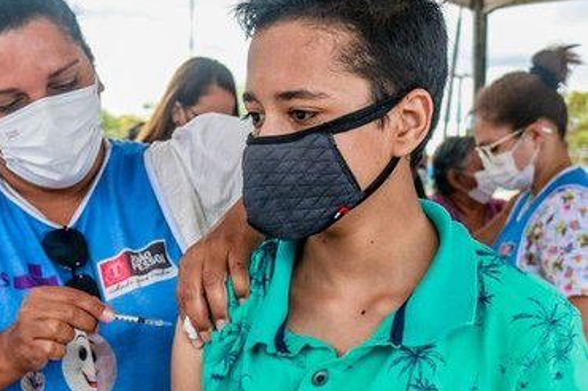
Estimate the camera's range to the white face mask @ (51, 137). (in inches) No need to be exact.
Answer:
60 in
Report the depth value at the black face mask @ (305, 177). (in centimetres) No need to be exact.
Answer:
132 cm
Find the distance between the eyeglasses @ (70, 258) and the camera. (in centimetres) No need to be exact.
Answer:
149 cm
